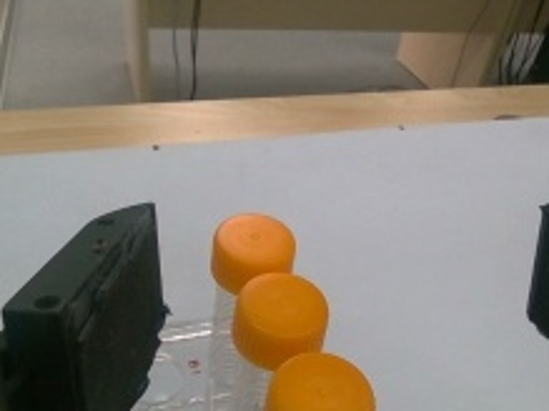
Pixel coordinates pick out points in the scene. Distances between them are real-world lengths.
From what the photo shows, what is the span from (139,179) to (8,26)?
2284 millimetres

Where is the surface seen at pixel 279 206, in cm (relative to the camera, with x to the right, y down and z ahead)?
(0.3, 0.1, 34.8)

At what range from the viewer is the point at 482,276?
0.315m

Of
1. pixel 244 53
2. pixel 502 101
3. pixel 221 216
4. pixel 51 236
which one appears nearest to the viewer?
pixel 51 236

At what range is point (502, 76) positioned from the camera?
1.869 m

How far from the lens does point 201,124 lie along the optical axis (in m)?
0.461

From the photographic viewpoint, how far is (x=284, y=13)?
1561mm

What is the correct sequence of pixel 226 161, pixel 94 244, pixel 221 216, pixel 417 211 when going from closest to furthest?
1. pixel 94 244
2. pixel 221 216
3. pixel 417 211
4. pixel 226 161

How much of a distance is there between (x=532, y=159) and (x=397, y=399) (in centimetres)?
27.5

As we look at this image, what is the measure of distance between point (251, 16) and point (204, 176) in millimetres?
1278

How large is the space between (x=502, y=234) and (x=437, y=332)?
109mm

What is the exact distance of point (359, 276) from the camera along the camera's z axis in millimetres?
304

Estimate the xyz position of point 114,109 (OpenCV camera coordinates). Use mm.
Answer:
(-135, -81, 466)

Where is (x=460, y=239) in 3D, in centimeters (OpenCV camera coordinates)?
(11.8, 2.2, 34.1)

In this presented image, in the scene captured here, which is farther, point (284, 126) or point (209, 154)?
point (284, 126)

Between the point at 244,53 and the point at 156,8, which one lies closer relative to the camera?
the point at 156,8

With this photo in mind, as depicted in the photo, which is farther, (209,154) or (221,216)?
(209,154)

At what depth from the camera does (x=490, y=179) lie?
40.3 centimetres

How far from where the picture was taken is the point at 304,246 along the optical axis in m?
0.320

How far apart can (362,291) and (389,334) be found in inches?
1.20

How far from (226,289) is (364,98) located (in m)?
0.434

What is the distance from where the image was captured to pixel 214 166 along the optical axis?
377 millimetres

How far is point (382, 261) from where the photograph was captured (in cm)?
31.6
